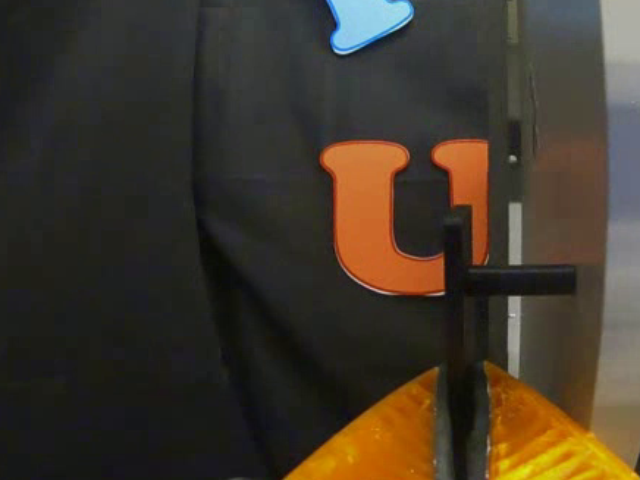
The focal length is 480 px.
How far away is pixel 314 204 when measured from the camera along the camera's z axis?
78.9 cm

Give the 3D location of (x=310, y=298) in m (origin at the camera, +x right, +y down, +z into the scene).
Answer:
(-0.020, 0.117, 0.826)

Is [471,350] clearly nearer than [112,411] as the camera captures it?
Yes

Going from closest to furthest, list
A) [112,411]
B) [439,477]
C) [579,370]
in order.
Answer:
[439,477] → [579,370] → [112,411]

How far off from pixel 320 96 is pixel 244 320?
47.9cm

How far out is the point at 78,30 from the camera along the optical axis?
619mm

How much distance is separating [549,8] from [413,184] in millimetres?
610

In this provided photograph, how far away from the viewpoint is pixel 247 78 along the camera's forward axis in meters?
0.79

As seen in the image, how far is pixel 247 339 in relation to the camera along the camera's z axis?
884 millimetres

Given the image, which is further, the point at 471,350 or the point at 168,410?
the point at 168,410

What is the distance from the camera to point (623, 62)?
3.11 inches

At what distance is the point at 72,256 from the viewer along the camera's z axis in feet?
2.23

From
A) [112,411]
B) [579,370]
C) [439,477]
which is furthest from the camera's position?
[112,411]

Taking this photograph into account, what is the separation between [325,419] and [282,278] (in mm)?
332

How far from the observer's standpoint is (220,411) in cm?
92.0

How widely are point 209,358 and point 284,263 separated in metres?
0.29

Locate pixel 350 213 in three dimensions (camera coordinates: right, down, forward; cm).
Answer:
(4.9, -4.9, 77.0)

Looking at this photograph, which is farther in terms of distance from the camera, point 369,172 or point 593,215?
point 369,172

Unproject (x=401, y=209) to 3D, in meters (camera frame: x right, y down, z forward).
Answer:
(0.130, -0.056, 0.743)

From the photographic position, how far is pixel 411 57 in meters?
0.69

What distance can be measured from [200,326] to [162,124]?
425mm

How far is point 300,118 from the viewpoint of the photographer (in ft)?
2.53

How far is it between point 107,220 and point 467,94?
633 millimetres
